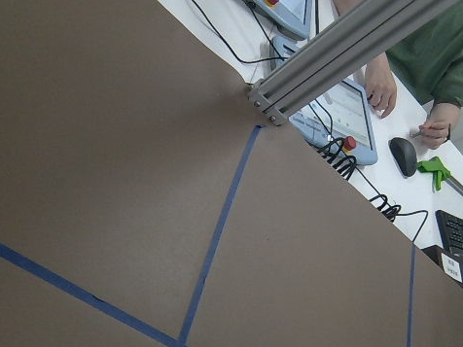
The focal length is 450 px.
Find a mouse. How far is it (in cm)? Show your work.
Pixel: (404, 152)
Opposite edges: (397, 137), (414, 172)
Apparent span = √((414 - 397)² + (172 - 137)²) = 39 px
True span ≈ 10.1 cm
Distance = focal length × true span / apparent span = 450 × 10.1 / 39 = 116.5 cm
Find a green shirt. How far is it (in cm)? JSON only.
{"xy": [441, 59], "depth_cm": 138.6}
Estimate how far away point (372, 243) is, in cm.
76.7
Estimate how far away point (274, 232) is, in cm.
61.0
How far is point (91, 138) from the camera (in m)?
0.468
